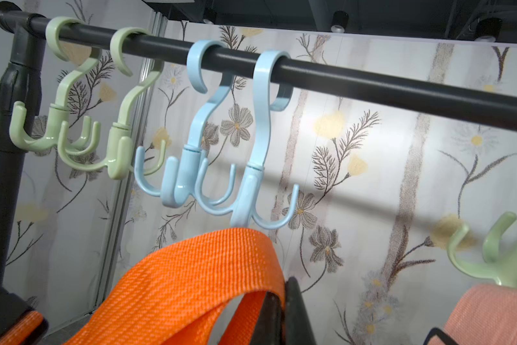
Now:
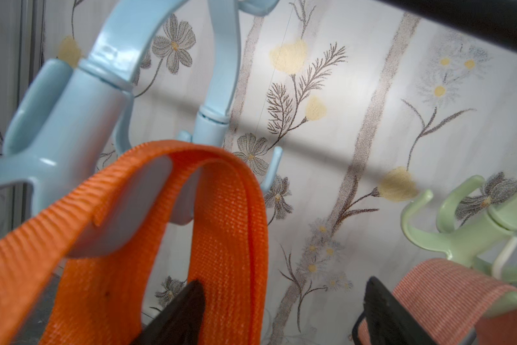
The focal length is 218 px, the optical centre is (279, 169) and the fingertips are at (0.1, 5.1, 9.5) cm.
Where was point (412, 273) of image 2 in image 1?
[464, 298]
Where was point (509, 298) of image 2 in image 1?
out of view
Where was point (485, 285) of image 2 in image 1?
out of view
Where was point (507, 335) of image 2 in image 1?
out of view
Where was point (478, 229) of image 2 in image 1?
[516, 255]
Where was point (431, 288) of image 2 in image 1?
[482, 308]
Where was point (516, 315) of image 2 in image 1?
out of view
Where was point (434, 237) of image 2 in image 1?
[483, 267]
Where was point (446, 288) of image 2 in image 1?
[494, 305]
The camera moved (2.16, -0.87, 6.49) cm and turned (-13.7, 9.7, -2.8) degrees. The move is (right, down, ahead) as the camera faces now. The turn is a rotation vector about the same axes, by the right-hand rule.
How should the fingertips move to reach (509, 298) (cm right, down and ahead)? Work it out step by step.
Same point in image 1: out of view, so can't triangulate
Estimated depth: about 10.0 cm
Right of the camera: about 10.6 cm
Down from the camera: about 5.6 cm
Offset = (right, down, depth) - fingertips = (10.6, 5.6, 10.0) - (0.1, 5.1, 9.5) = (10.5, 0.5, 0.5) cm
Between the fingers? no
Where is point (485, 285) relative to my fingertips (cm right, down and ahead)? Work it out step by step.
Same point in image 1: out of view, so can't triangulate
Estimated depth: about 10.4 cm
Right of the camera: about 9.8 cm
Down from the camera: about 5.2 cm
Offset = (right, down, depth) - fingertips = (9.8, 5.2, 10.4) - (0.1, 5.1, 9.5) = (9.7, 0.1, 0.9) cm
Between the fingers? no
